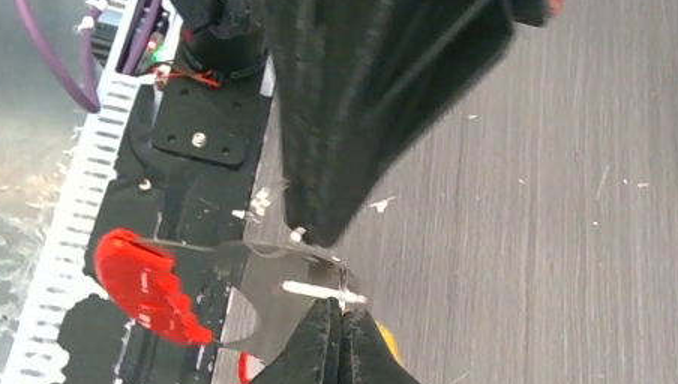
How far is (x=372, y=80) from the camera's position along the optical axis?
157mm

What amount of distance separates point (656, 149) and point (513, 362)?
0.256 m

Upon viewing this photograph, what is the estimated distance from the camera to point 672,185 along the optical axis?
1.903 feet

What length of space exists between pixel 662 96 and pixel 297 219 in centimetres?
55.2

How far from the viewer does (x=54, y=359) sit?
41.5 cm

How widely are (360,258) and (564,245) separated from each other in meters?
0.176

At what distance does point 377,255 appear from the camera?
1.619ft

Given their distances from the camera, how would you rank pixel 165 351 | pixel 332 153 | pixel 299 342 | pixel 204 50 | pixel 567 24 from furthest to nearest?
1. pixel 567 24
2. pixel 204 50
3. pixel 165 351
4. pixel 332 153
5. pixel 299 342

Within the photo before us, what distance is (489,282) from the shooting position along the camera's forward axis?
0.504 meters

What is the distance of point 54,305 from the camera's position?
428mm

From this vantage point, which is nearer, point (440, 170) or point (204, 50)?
point (204, 50)

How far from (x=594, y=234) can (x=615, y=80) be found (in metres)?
0.164

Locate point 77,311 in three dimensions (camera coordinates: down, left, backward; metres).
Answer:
(0.080, 0.174, -0.429)

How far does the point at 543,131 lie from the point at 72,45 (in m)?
0.392

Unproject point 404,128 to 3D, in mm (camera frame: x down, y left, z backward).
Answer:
(-17, -18, -183)

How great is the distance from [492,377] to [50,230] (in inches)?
13.13

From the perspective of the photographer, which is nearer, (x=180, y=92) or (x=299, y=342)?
(x=299, y=342)

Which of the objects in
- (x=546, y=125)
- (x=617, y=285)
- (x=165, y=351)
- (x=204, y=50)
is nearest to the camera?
(x=165, y=351)

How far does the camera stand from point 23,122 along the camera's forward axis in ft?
1.553

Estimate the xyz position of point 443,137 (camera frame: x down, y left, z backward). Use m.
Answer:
(-0.045, -0.088, -0.548)

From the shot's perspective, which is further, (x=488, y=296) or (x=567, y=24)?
(x=567, y=24)

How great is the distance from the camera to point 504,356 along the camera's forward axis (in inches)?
19.01

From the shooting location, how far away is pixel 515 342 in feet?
1.604
